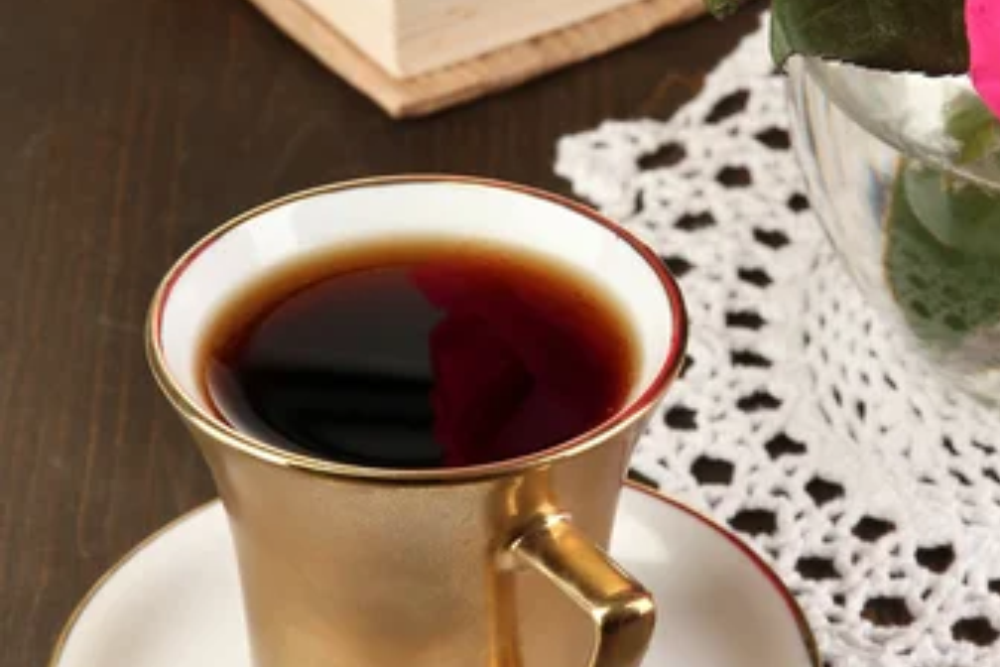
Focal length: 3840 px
Query: How far does the gold cup at <427, 558> lie from the point of view of this shot?
Result: About 21.2 inches
Query: Can you tell me which is farther away, the point at <721, 644> or the point at <805, 305>?
Result: The point at <805, 305>
Query: Distance of the dark coffee at <421, 355> from camera < 34 inches?
Result: Yes
Query: The point at <215, 272> — depth?
Result: About 22.4 inches
Query: What's the camera's distance to the point at <956, 507>?
Result: About 25.7 inches
Query: Find the distance between the dark coffee at <421, 355> and the gold cup at <427, 558>.
Result: About 1.6 inches
